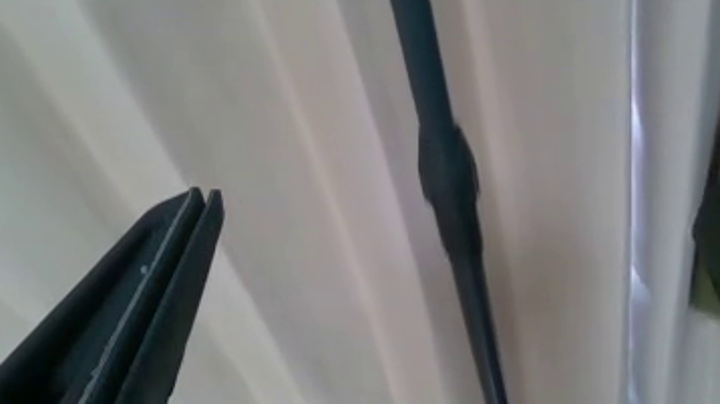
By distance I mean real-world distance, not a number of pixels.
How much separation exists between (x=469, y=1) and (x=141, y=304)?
47.7 centimetres

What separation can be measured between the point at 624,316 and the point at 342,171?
13.72 inches

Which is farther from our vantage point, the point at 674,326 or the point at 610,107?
the point at 674,326

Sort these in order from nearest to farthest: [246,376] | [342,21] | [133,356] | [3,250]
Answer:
[133,356] → [342,21] → [3,250] → [246,376]

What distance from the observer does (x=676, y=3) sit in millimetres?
450

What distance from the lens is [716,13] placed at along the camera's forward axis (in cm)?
45.5

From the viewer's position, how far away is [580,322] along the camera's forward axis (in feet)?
2.435

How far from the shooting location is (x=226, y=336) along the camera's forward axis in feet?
2.488

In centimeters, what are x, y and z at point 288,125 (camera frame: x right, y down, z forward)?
(-6.2, -6.8, 59.6)

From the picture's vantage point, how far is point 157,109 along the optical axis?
1.739 ft

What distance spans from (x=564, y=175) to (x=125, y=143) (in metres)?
0.392

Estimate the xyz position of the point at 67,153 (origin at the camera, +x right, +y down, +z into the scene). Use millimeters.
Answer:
(-254, -42, 590)

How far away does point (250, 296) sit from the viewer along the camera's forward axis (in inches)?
26.71

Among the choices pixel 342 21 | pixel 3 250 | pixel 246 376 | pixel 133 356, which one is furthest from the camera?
pixel 246 376

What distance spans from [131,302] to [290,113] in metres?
0.485

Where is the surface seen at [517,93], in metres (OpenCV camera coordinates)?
(0.141, -0.096, 0.574)

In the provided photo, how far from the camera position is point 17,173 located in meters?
0.591

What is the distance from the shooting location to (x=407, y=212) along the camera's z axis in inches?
24.66

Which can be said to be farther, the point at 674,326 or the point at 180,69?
the point at 674,326

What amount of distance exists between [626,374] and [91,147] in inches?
25.35

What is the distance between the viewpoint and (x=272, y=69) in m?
0.562

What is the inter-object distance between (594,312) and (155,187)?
1.581 feet

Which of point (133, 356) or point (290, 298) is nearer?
point (133, 356)
